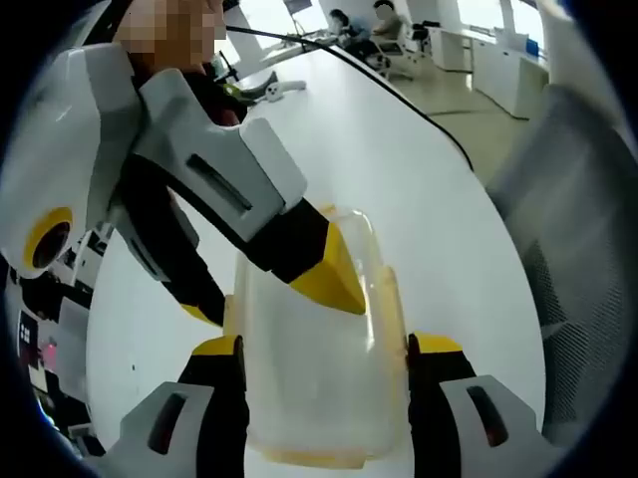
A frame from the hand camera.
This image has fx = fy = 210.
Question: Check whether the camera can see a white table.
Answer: yes

